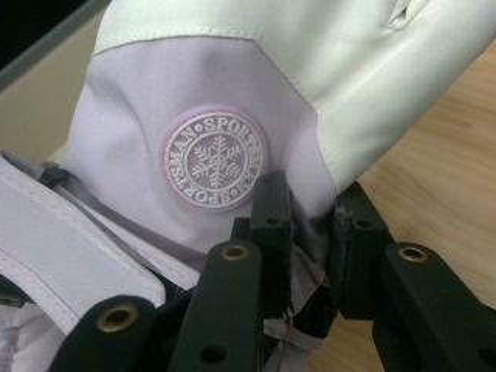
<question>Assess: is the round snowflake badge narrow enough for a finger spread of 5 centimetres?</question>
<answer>Yes.</answer>
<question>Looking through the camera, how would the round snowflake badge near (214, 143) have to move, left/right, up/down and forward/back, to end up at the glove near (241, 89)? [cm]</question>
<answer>Right 0.7 centimetres, then up 1.3 centimetres, then back 0.3 centimetres.</answer>
